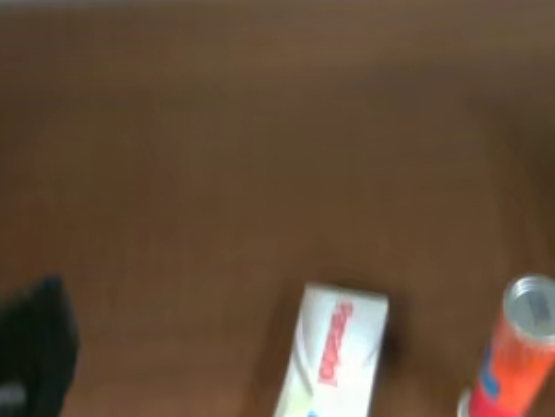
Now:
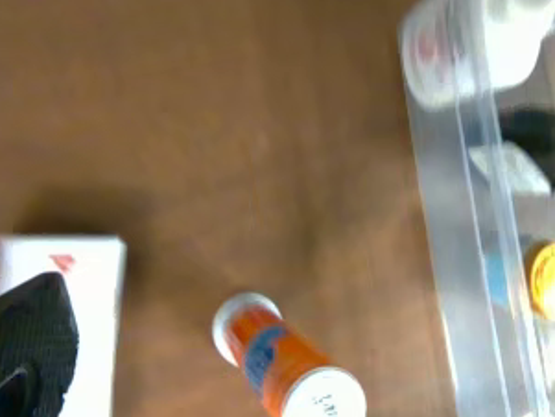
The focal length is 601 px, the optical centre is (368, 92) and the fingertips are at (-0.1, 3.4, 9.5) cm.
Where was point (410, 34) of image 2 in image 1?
out of view
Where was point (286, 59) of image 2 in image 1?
[520, 207]
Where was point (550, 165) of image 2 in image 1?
out of view
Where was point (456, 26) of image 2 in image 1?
out of view
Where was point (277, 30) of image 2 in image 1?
[510, 187]
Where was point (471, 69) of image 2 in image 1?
out of view
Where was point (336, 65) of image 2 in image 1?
out of view
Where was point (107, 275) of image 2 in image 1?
[375, 324]
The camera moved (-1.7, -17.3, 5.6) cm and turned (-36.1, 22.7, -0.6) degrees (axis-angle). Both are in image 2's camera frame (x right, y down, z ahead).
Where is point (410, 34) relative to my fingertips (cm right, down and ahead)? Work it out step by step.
Match in image 1: out of view, so can't triangulate
Depth by eye ≈ 35.3 cm
Right of the camera = (x − centre x) × depth ÷ focal length = (410 − 368) × 35.3 ÷ 601 = 2.5 cm
Down from the camera = (y − centre y) × depth ÷ focal length = (34 − 92) × 35.3 ÷ 601 = -3.4 cm
Offset = (right, down, depth) − fingertips = (2.5, -3.4, 35.3) − (-0.1, 3.4, 9.5) = (2.6, -6.8, 25.8) cm
If I closed now, would that point be between the fingertips? no
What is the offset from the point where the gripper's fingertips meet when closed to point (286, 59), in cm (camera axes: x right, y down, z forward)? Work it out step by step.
Match in image 1: (520, 207)
Lens distortion: small
Corrected for the turn = (520, 207) rotated by (36.1, -22.7, 0.6) degrees = (273, -195)
Shift in y = -195 − 59 = -254 px
Pixels from centre = -195 − 92 = -287 px
Depth = (focal length × move down − pixels from centre × move ahead) ÷ shift = (601 × (-17.3) − (-287) × 5.6) ÷ (-254) = (-10397.3 − (-1607.2)) ÷ (-254) = -8790.1 ÷ (-254) = 34.6 cm
Right of the camera = (x − centre x) × depth ÷ focal length = (286 − 368) × 34.6 ÷ 601 = -4.7 cm
Down from the camera = (y − centre y) × depth ÷ focal length = (59 − 92) × 34.6 ÷ 601 = -1.9 cm
Offset = (right, down, depth) − fingertips = (-4.7, -1.9, 34.6) − (-0.1, 3.4, 9.5) = (-4.6, -5.3, 25.1) cm
If I closed now, would that point be between the fingertips? no
